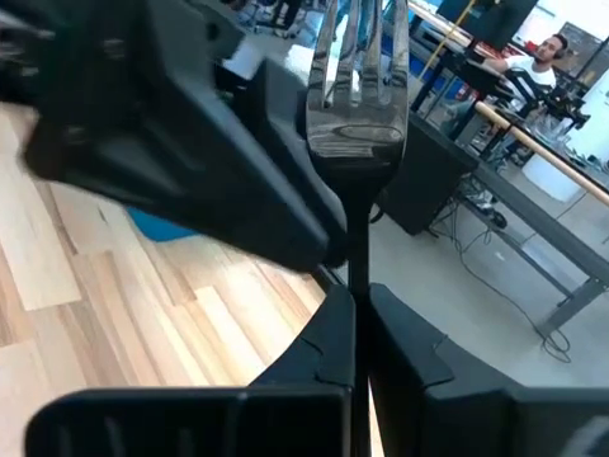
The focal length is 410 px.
Let me know whether point (424, 301) is farther from the camera than 1 m. Return a boolean.
True
Kindly provide the distance between point (75, 337) and the fork at (357, 132). [metres] Round it.
0.3 m
Can you tell if the fork at (357, 132) is closer to the camera than point (586, 50)? Return a boolean.
True
Point (548, 221) is how far from point (513, 31), in metres? Round it.
1.2 m
In this picture, how far from the camera is point (75, 337), in metres? Round it.
0.3 m
How far apart are point (586, 50) and point (410, 335) in real space, point to point, in metres? Round it.
4.6 m
Quick one: depth of point (192, 169), in metres? Round it.
0.1 m
Say the depth of point (513, 31). [metres] Round it.
2.4 m
